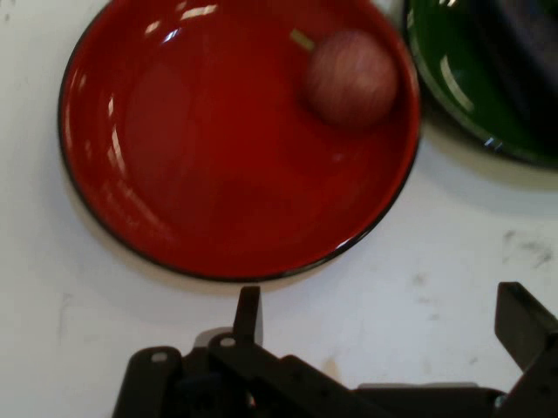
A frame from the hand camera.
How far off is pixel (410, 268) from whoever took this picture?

Looks like 365 mm.

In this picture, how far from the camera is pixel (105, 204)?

I'd say 350 mm.

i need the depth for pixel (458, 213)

I'd estimate 378 mm.

